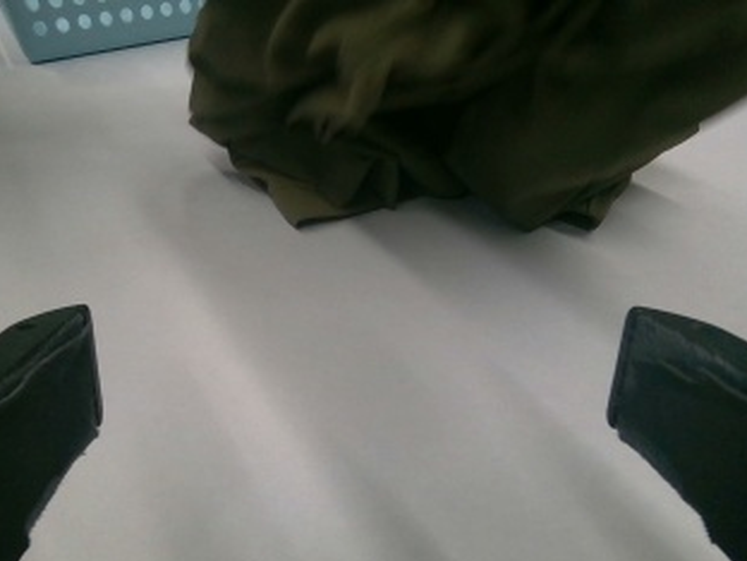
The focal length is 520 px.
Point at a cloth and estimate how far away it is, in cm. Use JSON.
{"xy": [470, 97], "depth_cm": 20.0}
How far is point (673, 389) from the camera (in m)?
0.075
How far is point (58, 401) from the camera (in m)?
0.076
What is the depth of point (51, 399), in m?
0.074
